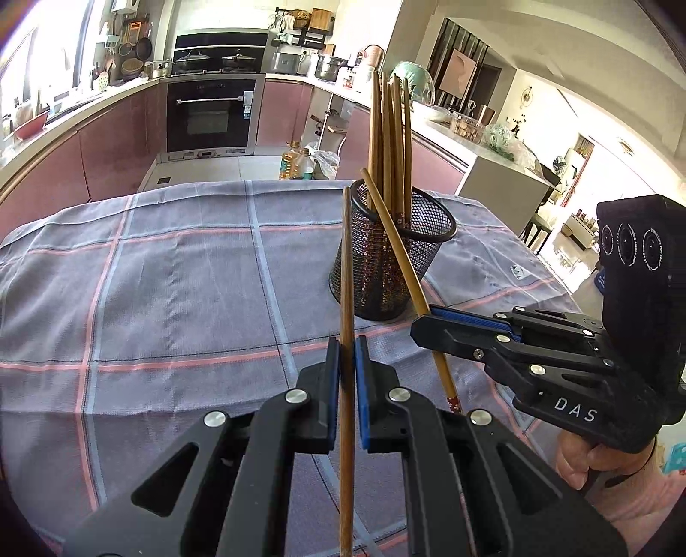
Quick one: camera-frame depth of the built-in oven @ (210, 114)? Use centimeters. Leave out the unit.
167

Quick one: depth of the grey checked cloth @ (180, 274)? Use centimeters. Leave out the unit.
21

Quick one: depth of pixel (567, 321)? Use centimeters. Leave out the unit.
12

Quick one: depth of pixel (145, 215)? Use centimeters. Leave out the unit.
24

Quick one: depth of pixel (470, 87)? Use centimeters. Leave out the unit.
286

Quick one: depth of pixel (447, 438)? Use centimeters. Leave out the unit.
6

